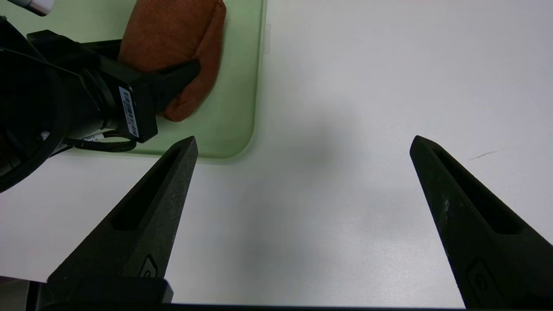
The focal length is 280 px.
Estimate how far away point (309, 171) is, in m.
0.258
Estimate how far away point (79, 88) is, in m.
0.188
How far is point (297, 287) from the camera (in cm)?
25.1
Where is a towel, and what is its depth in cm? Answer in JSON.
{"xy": [173, 30], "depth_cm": 22.7}
